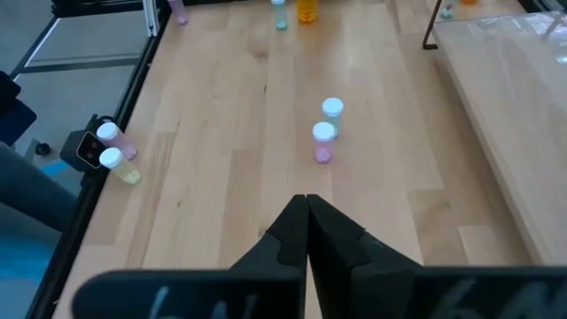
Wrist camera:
> i need the depth for pixel (110, 125)
Measure in m. A rough figure will do. Tell me briefly.
Estimated at 0.40 m.
> How far back from the lens is pixel (393, 58)? Measure in m. A rough figure will do. Tell me briefly.
I'd say 0.50 m.
> How much distance lies between pixel (393, 58) and pixel (110, 266), point to point? Measure in m. A rough figure will do. Tell me briefly.
Roughly 0.53 m.
> How far into the scene is pixel (546, 252), counting from the camera? Measure in m. A rough figure will do. Tell me briefly.
Roughly 0.26 m.
> Does the camera see pixel (416, 47) at a greater distance than pixel (337, 139)? Answer yes or no.
yes
> If I'm looking through this camera, how far away is pixel (182, 237)? Measure in m. A rough figure will do. Tell me briefly.
The camera is 0.36 m from pixel (182, 237).
> what's the real distance pixel (546, 252) to pixel (110, 125)
Measure in m. A rough figure will do. Tell me briefly.
0.53 m or so.
> Length of the straight line joining pixel (337, 139) and pixel (416, 47)? Measure in m. A rough figure will do. Tell me briefly.
Roughly 0.25 m in a straight line.
